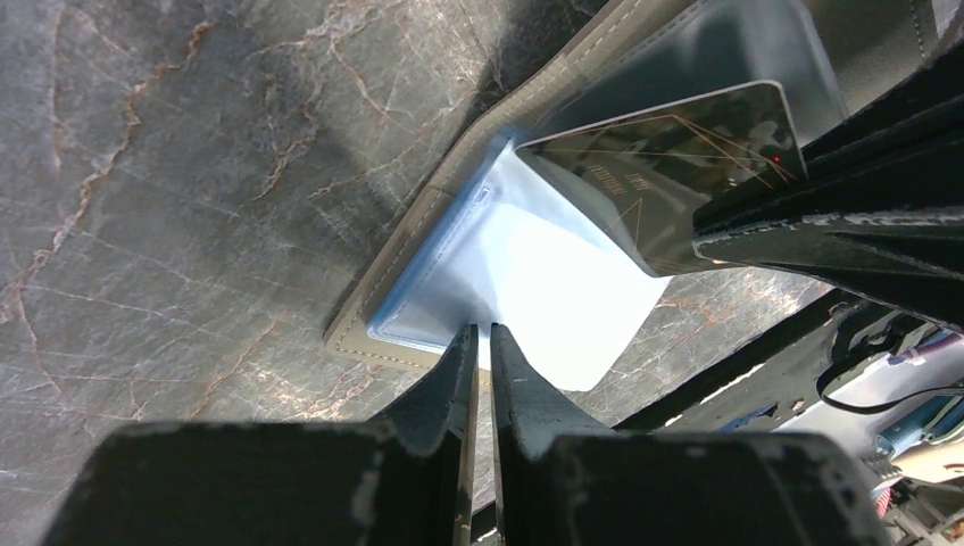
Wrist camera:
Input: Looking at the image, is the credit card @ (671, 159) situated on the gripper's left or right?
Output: Right.
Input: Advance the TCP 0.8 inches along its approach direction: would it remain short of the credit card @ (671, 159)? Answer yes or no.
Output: No.
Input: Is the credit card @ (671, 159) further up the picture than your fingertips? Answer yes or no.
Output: Yes.
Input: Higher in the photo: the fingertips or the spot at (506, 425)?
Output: The fingertips.
